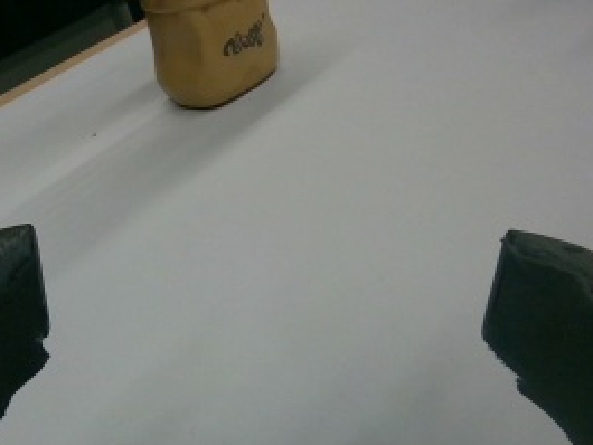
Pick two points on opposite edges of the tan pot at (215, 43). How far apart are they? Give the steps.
Real size ≈ 8.0 cm
Opposite edges: (155, 53), (278, 53)
Size in the image = 278 − 155 = 123 px
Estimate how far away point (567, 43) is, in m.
0.27
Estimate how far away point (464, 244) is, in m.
0.18
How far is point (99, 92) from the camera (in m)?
0.39
